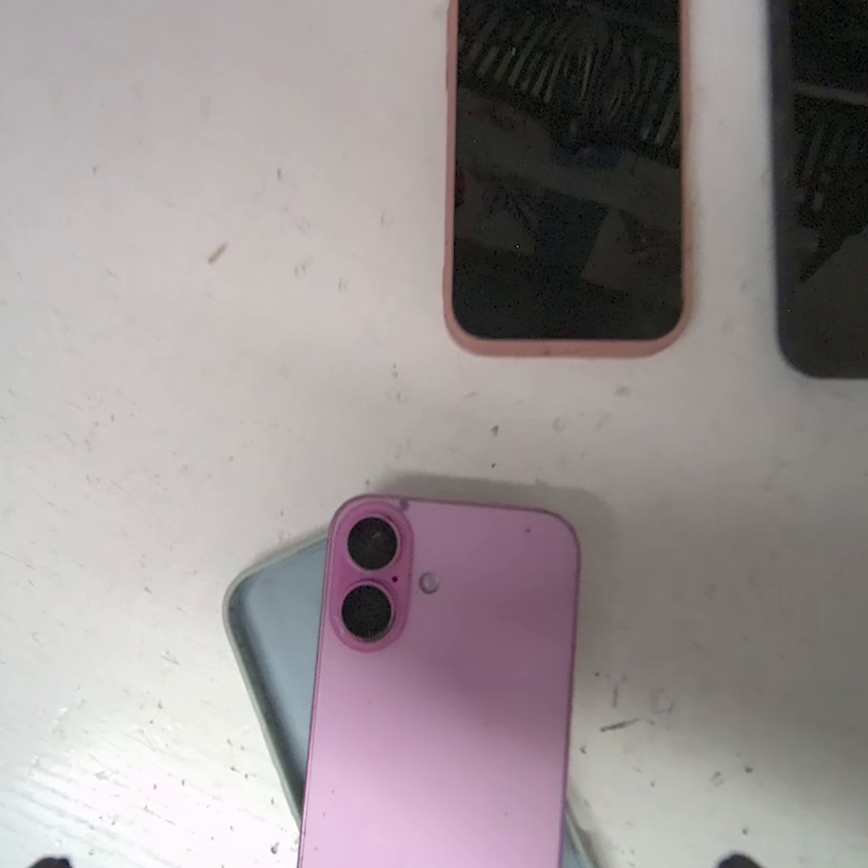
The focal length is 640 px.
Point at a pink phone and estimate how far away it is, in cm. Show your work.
Pixel: (444, 660)
Opposite edges: (306, 784), (562, 806)
Apparent span = √((562 - 306)² + (806 - 784)²) = 257 px
Actual span ≈ 7.0 cm
Depth = focal length · actual span / apparent span = 640 · 7.0 / 257 = 17.4 cm
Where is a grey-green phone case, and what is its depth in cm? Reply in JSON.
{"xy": [274, 600], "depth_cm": 20.1}
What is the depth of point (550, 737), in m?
0.17
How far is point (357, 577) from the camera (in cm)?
17.8
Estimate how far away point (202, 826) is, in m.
0.20
